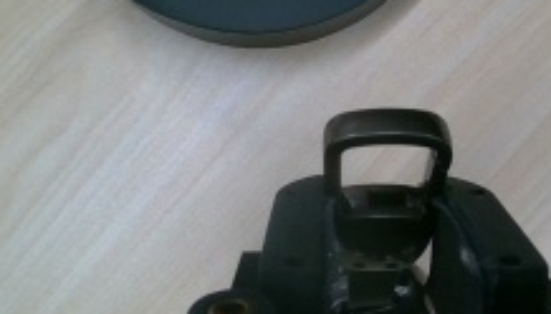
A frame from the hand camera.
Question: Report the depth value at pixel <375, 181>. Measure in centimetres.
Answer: roughly 20.9cm

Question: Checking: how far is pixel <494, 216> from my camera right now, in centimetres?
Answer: roughly 8.5cm

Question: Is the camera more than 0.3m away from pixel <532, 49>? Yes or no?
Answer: no

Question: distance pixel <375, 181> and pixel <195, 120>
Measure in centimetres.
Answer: roughly 7.2cm

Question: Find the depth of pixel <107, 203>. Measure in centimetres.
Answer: roughly 21.5cm

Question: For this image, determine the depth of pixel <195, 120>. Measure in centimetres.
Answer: roughly 21.3cm

